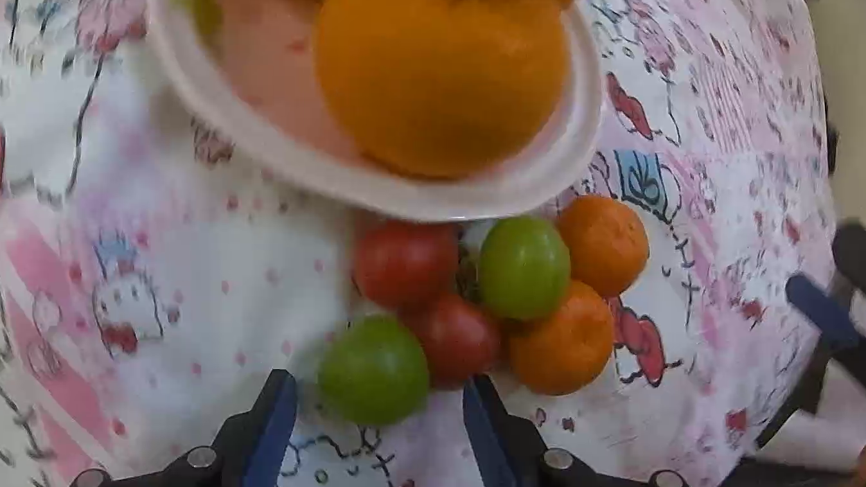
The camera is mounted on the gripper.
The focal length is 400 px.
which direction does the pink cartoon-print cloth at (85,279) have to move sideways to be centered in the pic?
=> right
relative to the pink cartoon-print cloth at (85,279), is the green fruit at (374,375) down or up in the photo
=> down
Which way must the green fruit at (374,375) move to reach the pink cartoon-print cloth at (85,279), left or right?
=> left
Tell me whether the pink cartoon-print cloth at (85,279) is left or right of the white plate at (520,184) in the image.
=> left
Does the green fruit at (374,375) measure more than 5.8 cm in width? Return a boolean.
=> false
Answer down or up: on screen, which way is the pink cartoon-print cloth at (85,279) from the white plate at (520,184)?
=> down
